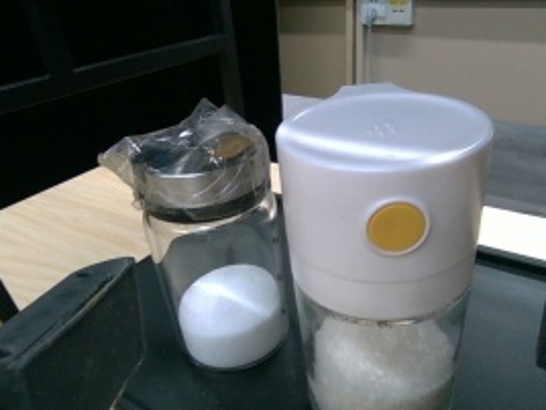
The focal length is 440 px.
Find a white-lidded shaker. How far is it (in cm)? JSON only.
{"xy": [384, 270], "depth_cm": 11.7}
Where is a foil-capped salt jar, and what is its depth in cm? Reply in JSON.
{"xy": [219, 262], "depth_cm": 18.2}
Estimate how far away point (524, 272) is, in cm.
26.6
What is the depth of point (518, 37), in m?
1.264
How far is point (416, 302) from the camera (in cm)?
12.5
